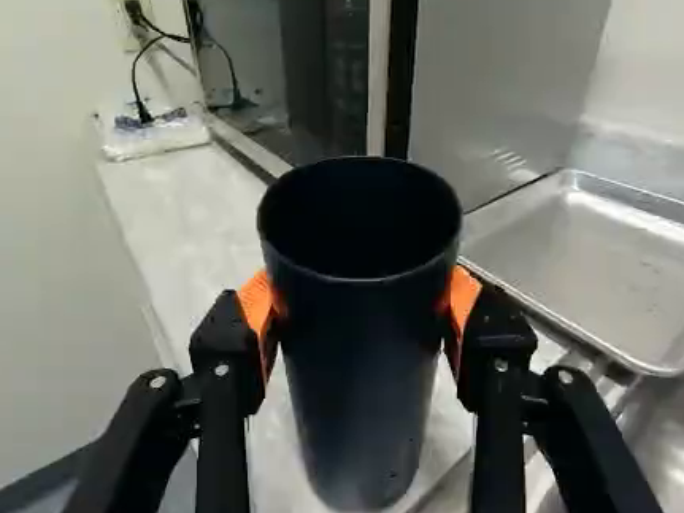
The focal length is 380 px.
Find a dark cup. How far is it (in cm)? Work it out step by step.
Pixel: (359, 232)
Edge pixels: (348, 158), (409, 484)
Size in the image = √((409 − 348)² + (484 − 158)²) = 332 px
Real size ≈ 17.1 cm
Distance = focal length × real size ÷ size in the image = 380 × 17.1 ÷ 332 = 19.6 cm
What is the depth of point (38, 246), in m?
0.75
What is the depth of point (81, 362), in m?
0.92
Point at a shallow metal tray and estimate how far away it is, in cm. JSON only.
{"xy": [634, 269], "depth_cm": 39.9}
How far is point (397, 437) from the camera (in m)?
0.16
